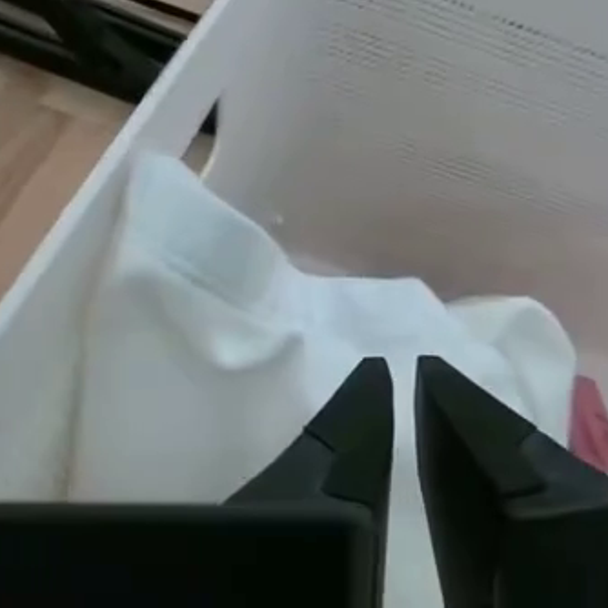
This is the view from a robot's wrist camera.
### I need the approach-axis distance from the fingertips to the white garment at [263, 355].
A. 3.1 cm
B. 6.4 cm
A. 3.1 cm

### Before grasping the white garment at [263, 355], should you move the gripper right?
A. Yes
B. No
B. No

